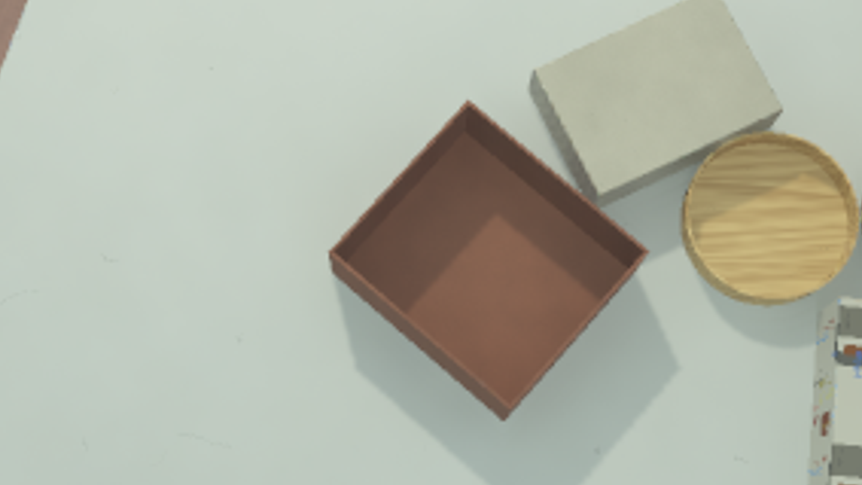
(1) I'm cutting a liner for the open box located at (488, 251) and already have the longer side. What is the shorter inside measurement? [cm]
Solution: about 10 centimeters
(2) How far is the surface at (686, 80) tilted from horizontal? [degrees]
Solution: about 0 deg
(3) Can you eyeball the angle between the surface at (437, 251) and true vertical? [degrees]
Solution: about 90 deg
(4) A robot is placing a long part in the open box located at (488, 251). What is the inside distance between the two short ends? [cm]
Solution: about 11 centimeters
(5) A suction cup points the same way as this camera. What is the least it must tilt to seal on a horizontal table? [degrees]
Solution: about 15 deg
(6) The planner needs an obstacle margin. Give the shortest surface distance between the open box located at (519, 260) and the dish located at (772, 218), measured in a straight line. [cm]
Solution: about 3 centimeters
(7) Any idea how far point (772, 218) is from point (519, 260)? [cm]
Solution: about 13 centimeters
